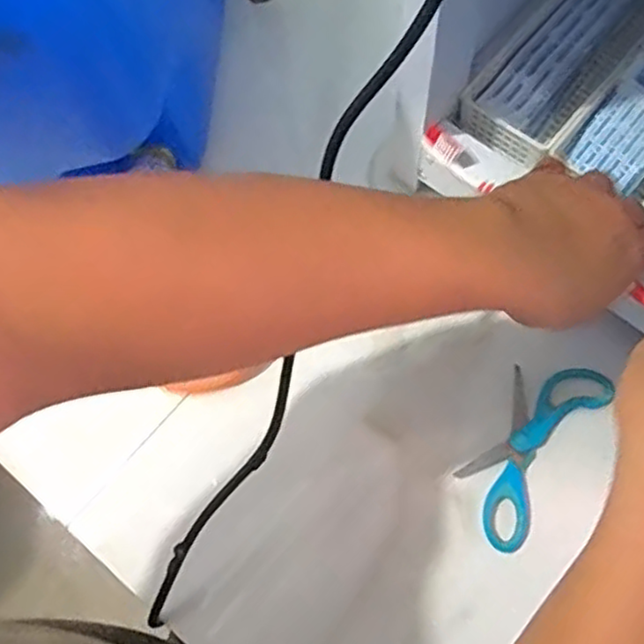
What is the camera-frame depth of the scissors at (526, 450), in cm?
48.6
